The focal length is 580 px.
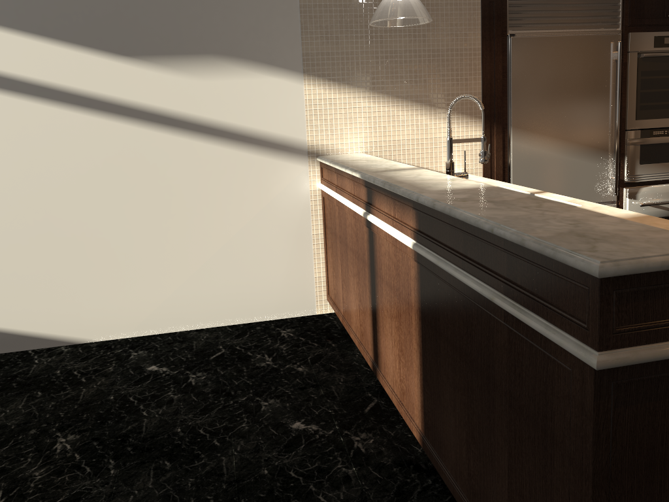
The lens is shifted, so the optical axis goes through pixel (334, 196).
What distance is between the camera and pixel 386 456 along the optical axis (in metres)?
2.34

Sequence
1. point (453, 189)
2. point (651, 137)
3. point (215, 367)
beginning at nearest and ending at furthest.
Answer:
point (453, 189), point (215, 367), point (651, 137)

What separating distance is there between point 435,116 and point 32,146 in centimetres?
257

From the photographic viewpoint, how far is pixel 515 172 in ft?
13.6

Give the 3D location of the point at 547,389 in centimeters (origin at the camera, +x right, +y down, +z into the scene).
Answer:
(49, 45, 133)

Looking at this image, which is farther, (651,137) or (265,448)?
(651,137)

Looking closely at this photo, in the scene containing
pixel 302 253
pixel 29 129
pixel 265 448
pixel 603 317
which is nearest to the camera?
pixel 603 317

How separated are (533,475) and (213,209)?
271 centimetres

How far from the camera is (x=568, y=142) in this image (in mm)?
4213

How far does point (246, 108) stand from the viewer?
12.1 feet

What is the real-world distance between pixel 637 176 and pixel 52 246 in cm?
412

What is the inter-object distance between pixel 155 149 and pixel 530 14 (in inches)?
107

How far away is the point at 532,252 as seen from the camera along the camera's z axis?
1330 mm

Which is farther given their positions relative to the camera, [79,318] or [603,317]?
[79,318]

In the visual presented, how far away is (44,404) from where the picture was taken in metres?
2.90

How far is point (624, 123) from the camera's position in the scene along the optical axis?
430 centimetres

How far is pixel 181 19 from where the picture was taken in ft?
11.6

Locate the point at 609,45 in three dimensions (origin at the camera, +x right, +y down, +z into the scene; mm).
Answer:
(1993, -1093, 4175)

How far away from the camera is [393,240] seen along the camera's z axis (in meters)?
2.37

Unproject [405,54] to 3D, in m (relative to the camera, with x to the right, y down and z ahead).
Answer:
(0.47, -0.95, 3.86)

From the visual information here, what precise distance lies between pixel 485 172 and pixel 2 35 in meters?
3.18

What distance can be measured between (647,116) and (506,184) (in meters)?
1.71

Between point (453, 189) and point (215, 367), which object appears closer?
point (453, 189)
